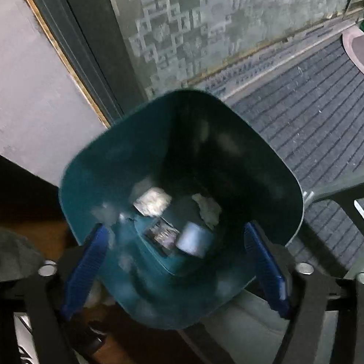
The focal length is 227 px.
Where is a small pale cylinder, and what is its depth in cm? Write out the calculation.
Pixel: (193, 238)
Edges: (188, 254), (201, 226)
Span in the image = sqrt((201 - 188)**2 + (254 - 226)**2) = 31 px
Actual span ~ 6.1 cm
Distance = focal length * actual span / span in the image = 227 * 6.1 / 31 = 44.7 cm
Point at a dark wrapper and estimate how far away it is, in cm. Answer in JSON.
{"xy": [162, 232], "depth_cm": 45.2}
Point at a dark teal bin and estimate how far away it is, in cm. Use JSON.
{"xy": [138, 144], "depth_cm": 31.3}
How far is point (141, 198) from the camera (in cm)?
46.9
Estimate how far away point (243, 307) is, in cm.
18.0
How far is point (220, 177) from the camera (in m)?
0.399
